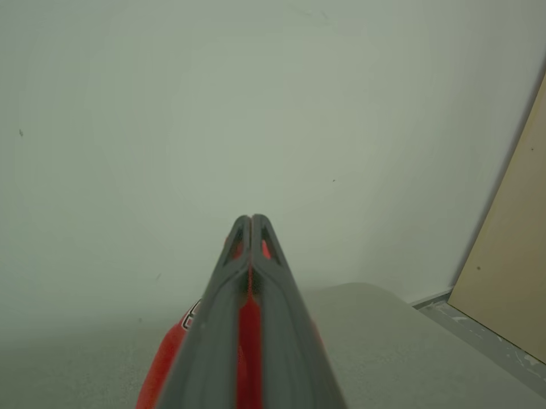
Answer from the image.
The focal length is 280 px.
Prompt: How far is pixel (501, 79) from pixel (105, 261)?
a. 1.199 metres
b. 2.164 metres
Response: a. 1.199 metres

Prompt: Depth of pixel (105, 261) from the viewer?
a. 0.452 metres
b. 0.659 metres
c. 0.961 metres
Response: a. 0.452 metres

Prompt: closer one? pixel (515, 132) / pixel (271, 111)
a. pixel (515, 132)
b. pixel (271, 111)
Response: b. pixel (271, 111)

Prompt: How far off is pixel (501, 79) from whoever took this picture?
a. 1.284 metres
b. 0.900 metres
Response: b. 0.900 metres

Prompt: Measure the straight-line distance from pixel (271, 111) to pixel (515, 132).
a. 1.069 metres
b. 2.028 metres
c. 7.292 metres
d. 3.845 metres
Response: a. 1.069 metres

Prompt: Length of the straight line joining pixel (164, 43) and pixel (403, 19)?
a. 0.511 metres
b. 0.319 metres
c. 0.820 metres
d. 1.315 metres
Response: a. 0.511 metres

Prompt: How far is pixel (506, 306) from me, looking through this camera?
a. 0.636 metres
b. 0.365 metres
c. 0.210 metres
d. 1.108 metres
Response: d. 1.108 metres

